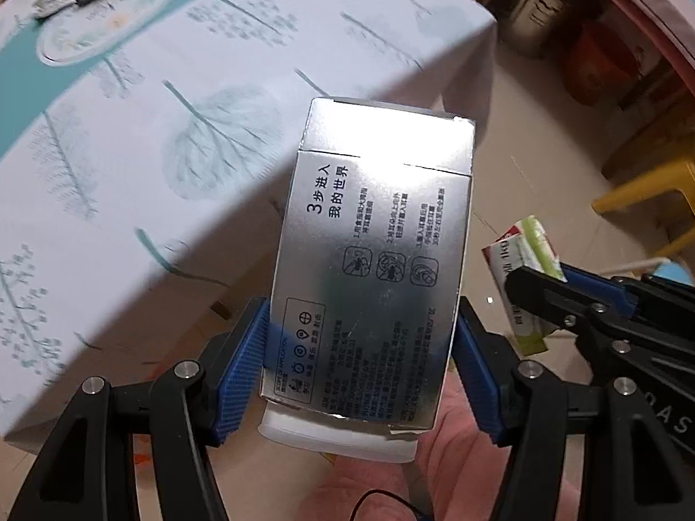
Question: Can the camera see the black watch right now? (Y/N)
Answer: N.

Question: Do you see a blue-and-white cloth anywhere? (Y/N)
Answer: Y.

Question: How far into the scene is the silver cardboard box @ (376, 261), counting from the camera? Roughly is fine. Use a full sentence.
Answer: Measured from the camera, the silver cardboard box @ (376, 261) is 11 cm away.

